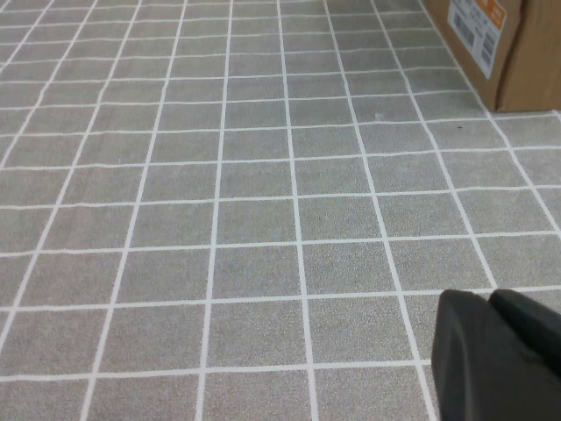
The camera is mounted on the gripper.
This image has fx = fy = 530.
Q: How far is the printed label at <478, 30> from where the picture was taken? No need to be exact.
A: I'd say 41 centimeters.
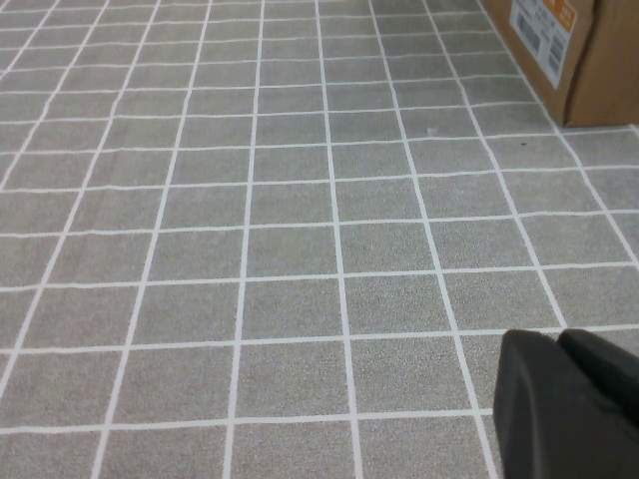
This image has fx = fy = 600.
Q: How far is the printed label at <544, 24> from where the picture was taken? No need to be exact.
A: I'd say 40 centimeters.
